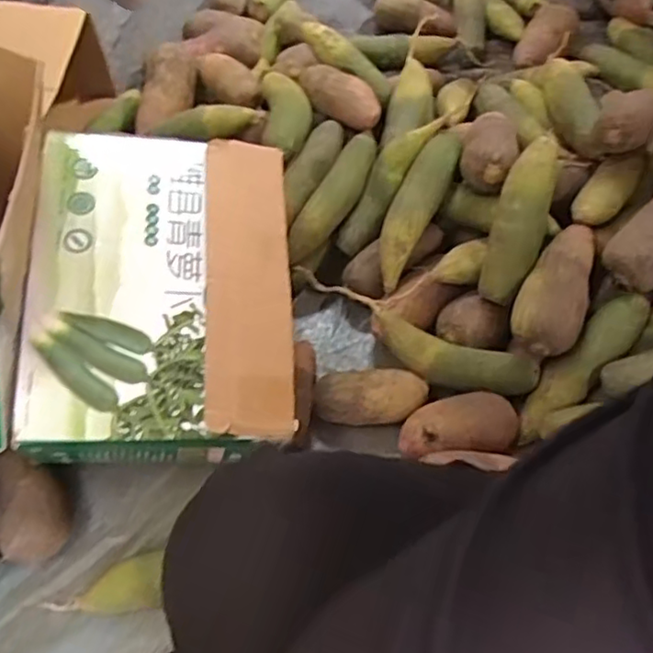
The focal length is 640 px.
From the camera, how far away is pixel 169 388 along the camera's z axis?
2.089ft

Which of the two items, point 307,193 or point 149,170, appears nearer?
point 149,170

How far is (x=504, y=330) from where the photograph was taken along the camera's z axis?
788 millimetres

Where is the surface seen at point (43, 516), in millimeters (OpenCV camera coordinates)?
(-301, 202, 668)

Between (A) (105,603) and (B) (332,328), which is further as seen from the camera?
(B) (332,328)

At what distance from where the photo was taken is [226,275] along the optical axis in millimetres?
692

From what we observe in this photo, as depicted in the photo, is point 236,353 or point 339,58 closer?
point 236,353

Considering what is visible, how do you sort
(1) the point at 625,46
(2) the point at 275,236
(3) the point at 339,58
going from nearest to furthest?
(2) the point at 275,236
(3) the point at 339,58
(1) the point at 625,46

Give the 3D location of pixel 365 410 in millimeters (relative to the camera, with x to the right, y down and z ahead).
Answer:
(46, 100, 756)

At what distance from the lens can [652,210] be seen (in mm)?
763

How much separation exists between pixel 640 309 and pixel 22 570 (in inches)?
30.09

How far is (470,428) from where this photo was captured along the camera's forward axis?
0.721 metres

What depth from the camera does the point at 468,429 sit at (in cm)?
72.1

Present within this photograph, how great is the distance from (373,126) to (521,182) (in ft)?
0.841

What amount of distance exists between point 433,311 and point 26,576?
567 mm

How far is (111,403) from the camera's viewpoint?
0.620 metres

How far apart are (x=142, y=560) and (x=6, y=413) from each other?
204 mm

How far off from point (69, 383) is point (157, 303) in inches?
4.66

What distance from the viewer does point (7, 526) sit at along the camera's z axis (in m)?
0.665

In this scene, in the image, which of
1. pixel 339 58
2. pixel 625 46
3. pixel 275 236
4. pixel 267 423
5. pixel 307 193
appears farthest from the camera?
pixel 625 46

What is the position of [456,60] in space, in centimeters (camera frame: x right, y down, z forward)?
(23.4, -47.8, 115.6)

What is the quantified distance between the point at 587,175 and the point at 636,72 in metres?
0.376

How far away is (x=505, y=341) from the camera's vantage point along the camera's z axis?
0.785m
